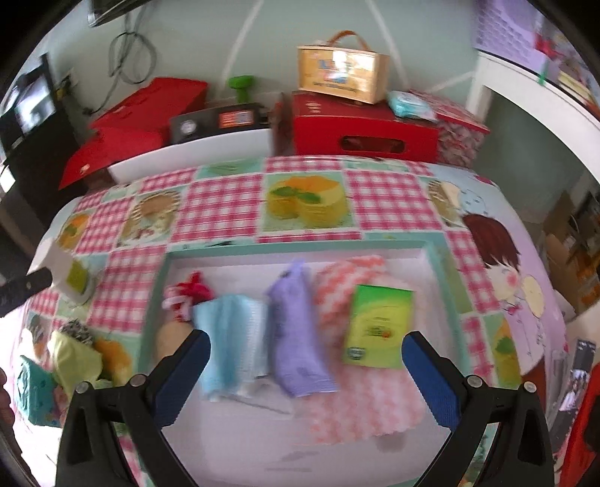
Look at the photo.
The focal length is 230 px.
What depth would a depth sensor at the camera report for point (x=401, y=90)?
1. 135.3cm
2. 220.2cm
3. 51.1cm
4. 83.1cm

3

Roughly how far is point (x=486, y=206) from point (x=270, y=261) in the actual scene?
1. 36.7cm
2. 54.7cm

1

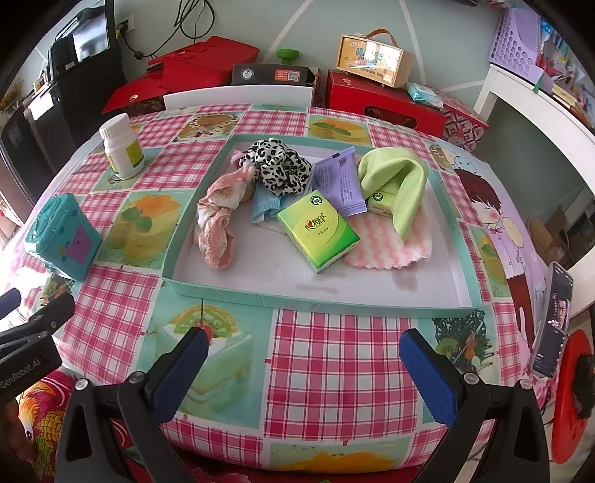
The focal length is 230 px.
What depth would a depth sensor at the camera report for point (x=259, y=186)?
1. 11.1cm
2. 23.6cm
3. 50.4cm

2

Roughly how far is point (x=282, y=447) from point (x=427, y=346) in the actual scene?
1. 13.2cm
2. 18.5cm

1

